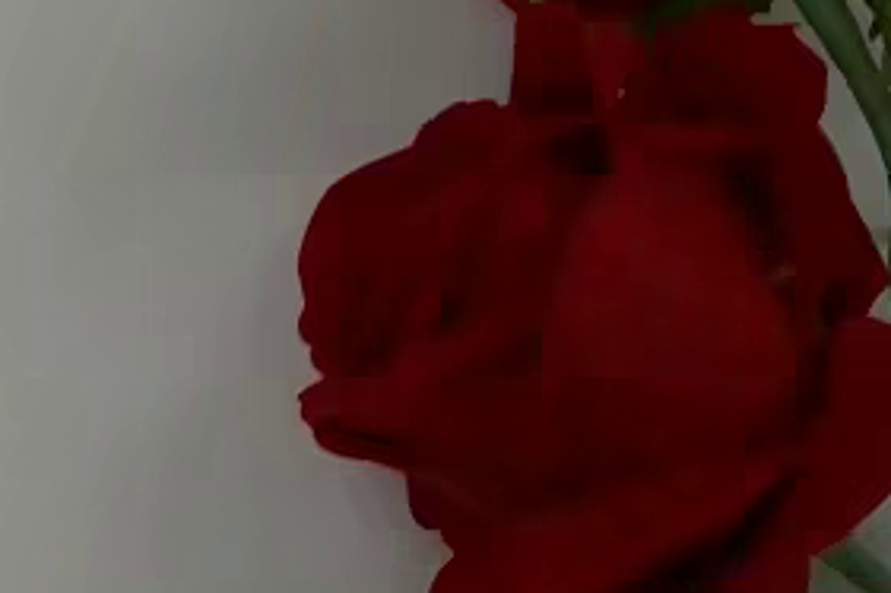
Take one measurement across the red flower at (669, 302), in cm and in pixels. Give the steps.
Actual size ≈ 7.2 cm
Edges: (339, 453), (859, 216)
Apparent size = √((859 − 339)² + (453 − 216)²) = 571 px
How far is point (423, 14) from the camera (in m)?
0.22
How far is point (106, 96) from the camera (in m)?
0.21
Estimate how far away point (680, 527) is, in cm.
14.5
